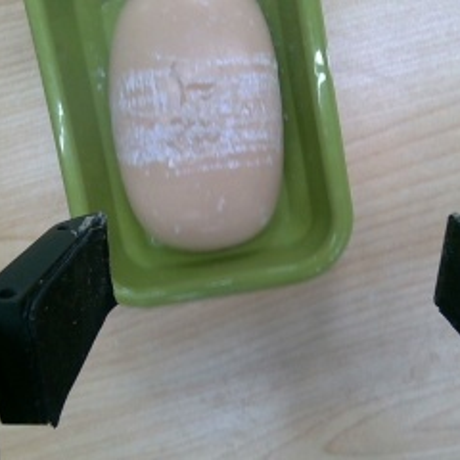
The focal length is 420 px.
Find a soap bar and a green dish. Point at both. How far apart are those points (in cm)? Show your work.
Soap bar: at (194, 83), depth ≈ 13.3 cm
Green dish: at (161, 275), depth ≈ 15.1 cm
Difference across the image ≈ 6.5 cm
Depth difference = 15.1 - 13.3 = 1.8 cm
Distance = sqrt(difference across the image^2 + depth difference^2) = sqrt(6.5^2 + 1.8^2) = 6.7 cm
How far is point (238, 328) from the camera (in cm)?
17.6
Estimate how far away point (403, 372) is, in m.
0.175
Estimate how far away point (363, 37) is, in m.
0.160
